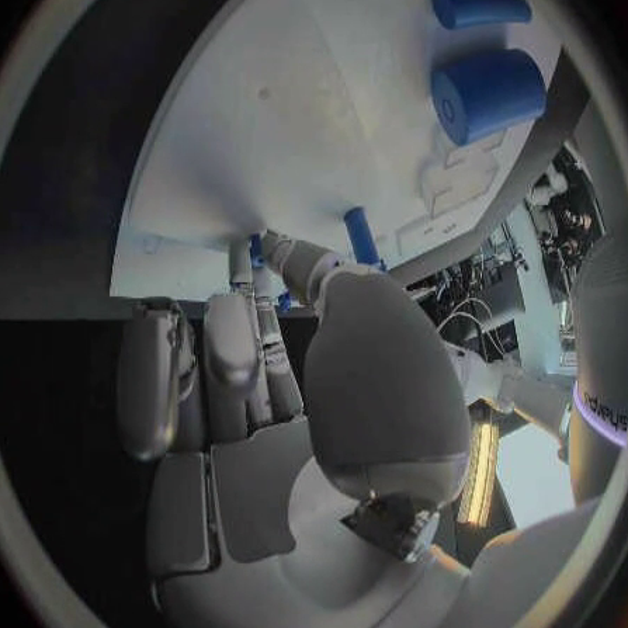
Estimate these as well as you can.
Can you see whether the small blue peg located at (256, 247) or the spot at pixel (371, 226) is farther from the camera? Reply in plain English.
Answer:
Probably the spot at pixel (371, 226).
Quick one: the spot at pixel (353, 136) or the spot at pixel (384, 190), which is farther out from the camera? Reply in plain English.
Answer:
The spot at pixel (384, 190) is deeper.
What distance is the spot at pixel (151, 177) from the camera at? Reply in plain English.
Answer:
Maybe 5.8 centimeters.
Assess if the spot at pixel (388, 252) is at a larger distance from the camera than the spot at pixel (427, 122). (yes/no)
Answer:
Yes.
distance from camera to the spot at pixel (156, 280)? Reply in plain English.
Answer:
Depth: 13.5 centimeters.
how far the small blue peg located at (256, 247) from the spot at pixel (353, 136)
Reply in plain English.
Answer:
8.2 centimeters
